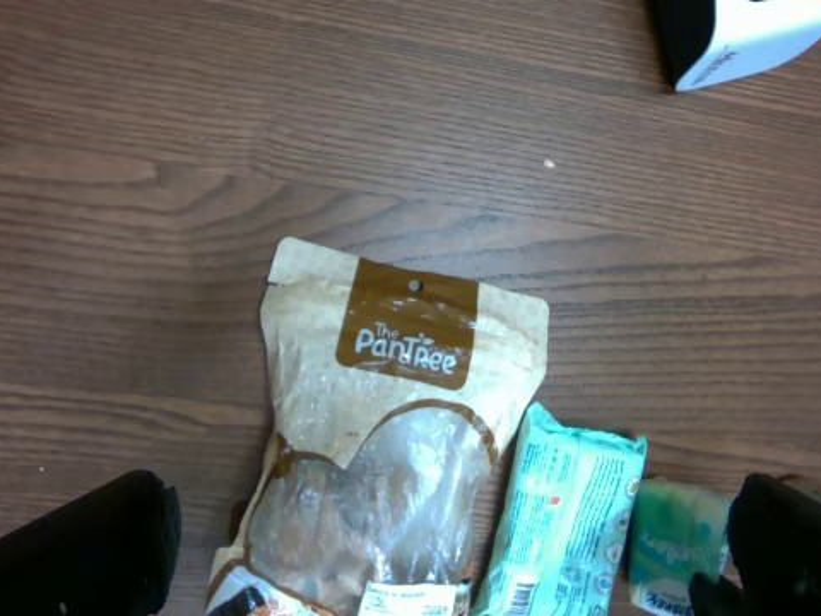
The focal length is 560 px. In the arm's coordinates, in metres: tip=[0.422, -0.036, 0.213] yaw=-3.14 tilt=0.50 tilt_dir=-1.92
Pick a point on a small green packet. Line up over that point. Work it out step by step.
Small green packet: at (679, 521)
Where the gripper would land: (365, 380)
Offset right in the picture ≈ 0.168 m
Offset up in the picture ≈ -0.076 m
Picture right, in the arm's axes = (cos(yaw), sin(yaw)) = (cos(-3.14), sin(-3.14)) = (-1.000, -0.002)
Picture up, in the arm's axes = (-sin(yaw), cos(yaw)) = (0.002, -1.000)
Move = offset right · picture right + offset up · picture up = 0.168 · (-1.000, -0.002) + (-0.076) · (0.002, -1.000) = (-0.168, 0.076) m
Goal = tip + move = (0.422, -0.036) + (-0.168, 0.076) = (0.254, 0.040) m
Distance to move = √((-0.168)² + 0.076²) = 0.184 m
Lined up already (within 0.02 m)? 0.184 ≥ 0.02, so no
